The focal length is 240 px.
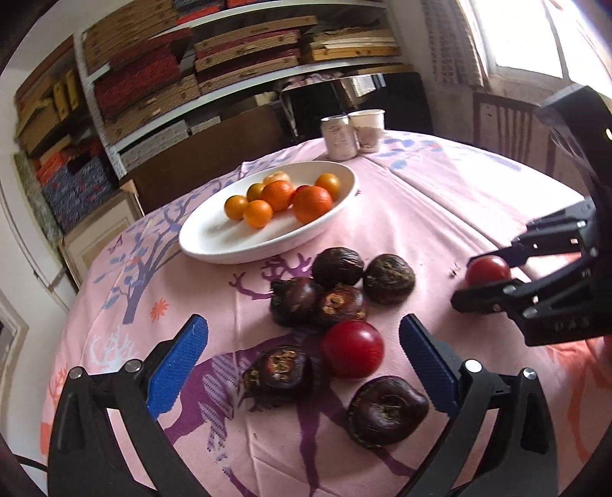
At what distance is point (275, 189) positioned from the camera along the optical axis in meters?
0.299

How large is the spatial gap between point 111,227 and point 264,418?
1.280m

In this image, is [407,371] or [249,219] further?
[249,219]

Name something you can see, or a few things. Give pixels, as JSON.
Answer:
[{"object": "chair", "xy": [509, 130]}]

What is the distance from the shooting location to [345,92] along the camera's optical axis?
1.027 metres

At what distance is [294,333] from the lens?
17.5 cm

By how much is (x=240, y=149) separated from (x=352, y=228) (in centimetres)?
102.7

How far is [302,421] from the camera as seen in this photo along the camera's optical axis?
11.9cm

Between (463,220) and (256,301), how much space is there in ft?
0.774

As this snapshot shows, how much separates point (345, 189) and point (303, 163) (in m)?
0.134

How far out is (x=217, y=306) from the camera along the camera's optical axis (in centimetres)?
21.9

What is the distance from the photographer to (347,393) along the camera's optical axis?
12.8 cm

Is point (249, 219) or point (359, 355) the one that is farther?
point (249, 219)

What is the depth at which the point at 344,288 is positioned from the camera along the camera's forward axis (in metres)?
0.172

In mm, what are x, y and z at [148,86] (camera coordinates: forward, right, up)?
(703, -709, 763)

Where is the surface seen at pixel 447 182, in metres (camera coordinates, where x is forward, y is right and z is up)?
(0.276, 0.203, 0.097)

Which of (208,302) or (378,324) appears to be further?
(208,302)

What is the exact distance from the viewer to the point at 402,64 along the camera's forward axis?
3.620ft
